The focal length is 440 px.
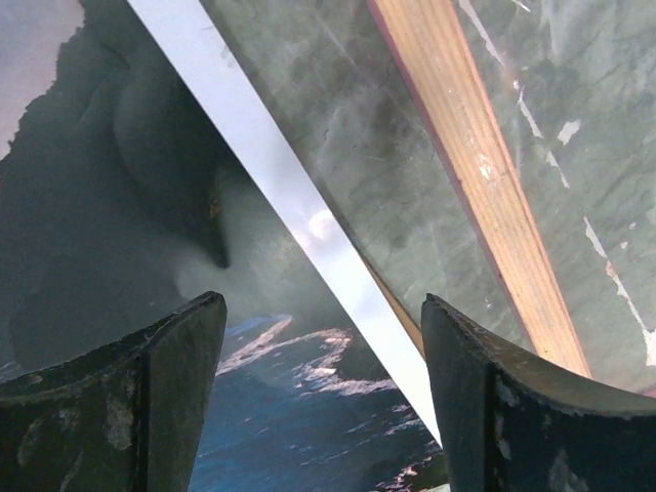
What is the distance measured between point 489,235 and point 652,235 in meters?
0.07

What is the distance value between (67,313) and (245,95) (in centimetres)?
10.8

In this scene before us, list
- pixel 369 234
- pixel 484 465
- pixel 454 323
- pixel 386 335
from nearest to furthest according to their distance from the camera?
pixel 484 465
pixel 454 323
pixel 369 234
pixel 386 335

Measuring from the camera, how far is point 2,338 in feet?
0.56

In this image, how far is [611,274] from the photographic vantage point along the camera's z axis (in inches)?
7.19

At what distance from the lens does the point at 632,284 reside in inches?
7.33

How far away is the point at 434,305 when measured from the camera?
0.425ft

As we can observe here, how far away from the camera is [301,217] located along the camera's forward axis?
155 millimetres

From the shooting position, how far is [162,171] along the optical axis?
14.2cm

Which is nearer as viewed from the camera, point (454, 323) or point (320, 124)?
point (454, 323)

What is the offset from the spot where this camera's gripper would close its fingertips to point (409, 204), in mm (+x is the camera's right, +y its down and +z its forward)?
(31, -33, 9)

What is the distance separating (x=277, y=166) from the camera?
14.5 cm

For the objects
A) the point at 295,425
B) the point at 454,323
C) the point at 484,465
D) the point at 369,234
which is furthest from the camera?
the point at 295,425

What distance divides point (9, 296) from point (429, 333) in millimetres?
150

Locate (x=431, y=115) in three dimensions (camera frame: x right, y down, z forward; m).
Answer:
(0.033, -0.042, 0.141)

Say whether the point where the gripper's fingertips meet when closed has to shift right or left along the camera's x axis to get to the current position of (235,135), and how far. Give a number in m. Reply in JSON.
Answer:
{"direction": "left", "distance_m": 0.026}

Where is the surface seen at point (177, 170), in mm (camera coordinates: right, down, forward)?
(-48, -24, 142)

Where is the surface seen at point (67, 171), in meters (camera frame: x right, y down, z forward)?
(-0.082, -0.023, 0.140)

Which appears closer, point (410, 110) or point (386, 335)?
point (410, 110)

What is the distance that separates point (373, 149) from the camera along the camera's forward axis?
14.6cm

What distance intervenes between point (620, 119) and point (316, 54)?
105 mm

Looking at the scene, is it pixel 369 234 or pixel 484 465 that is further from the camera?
pixel 369 234

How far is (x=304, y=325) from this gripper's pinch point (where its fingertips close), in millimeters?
34

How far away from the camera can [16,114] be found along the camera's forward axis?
0.425 feet

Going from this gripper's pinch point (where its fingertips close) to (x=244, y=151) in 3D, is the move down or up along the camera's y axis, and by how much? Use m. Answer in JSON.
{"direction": "up", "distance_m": 0.048}

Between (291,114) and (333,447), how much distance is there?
16.7 cm

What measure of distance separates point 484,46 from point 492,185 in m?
0.05
